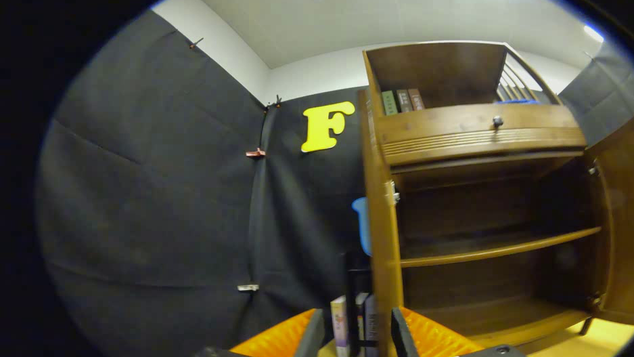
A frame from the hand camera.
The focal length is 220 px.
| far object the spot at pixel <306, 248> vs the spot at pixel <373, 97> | The spot at pixel <306, 248>. |
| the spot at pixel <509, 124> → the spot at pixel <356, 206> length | 687 millimetres. |
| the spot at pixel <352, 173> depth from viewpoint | 960 millimetres. |
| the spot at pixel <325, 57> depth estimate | 1984 millimetres. |
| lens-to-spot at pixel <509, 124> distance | 347 millimetres. |
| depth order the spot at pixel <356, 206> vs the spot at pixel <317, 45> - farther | The spot at pixel <317, 45>. |
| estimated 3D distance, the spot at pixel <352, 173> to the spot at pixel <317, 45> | 1953 millimetres. |
